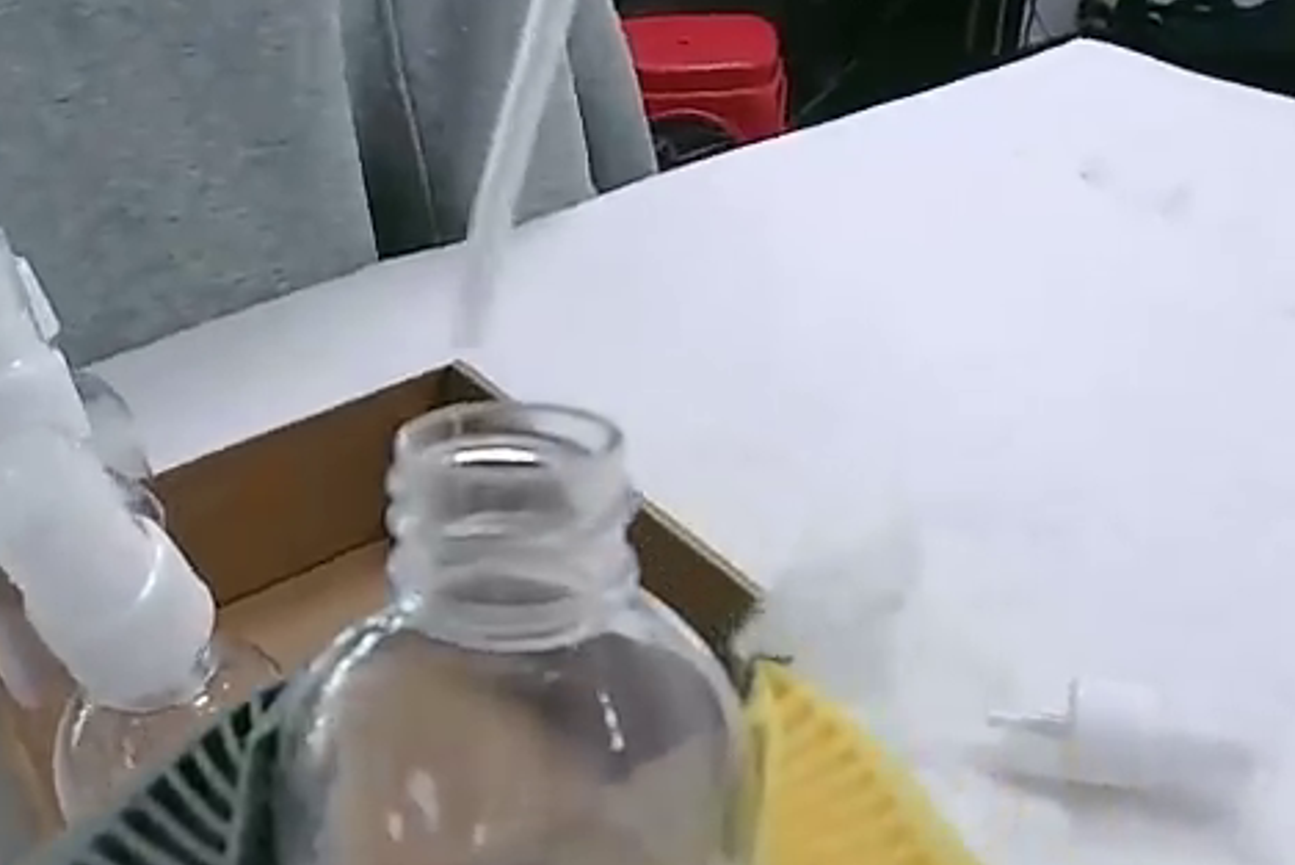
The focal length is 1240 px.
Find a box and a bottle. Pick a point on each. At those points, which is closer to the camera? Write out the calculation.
Box: at (280, 518), depth ≈ 35.8 cm
Bottle: at (512, 822), depth ≈ 9.9 cm
Depths: 9.9 < 35.8
Answer: bottle
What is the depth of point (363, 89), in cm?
52.2
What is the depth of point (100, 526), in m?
0.178
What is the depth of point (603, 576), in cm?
10.5
